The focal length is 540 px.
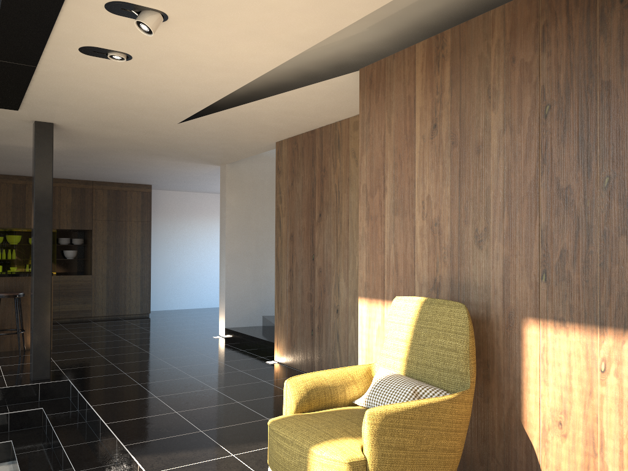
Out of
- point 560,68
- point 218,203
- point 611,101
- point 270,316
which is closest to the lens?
point 611,101

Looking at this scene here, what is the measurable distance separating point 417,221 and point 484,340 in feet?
2.83

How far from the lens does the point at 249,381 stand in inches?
222

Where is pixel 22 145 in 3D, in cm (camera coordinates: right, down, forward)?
(-375, -125, 701)

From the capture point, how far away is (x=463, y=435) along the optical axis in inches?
105

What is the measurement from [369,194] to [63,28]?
2207 mm

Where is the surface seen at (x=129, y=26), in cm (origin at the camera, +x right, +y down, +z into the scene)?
(-110, -129, 324)

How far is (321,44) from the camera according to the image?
14.3 ft

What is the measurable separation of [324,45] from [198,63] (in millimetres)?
1081

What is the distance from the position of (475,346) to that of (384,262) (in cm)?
91

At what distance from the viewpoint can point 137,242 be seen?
11021mm

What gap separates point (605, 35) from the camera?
2.46 metres

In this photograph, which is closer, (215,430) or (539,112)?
(539,112)

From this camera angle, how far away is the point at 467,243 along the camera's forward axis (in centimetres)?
311

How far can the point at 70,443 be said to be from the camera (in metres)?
4.33

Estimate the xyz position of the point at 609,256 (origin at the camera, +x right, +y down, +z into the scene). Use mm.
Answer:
(1323, 61, 2431)

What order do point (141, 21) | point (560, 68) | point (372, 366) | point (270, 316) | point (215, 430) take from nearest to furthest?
point (560, 68), point (141, 21), point (372, 366), point (215, 430), point (270, 316)

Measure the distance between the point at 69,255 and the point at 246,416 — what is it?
25.4 ft

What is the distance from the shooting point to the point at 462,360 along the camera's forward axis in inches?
110

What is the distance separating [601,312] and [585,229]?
0.39m

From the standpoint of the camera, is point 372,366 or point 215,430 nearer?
point 372,366

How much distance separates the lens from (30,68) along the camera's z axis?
3.96 m

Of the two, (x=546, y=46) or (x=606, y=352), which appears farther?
(x=546, y=46)
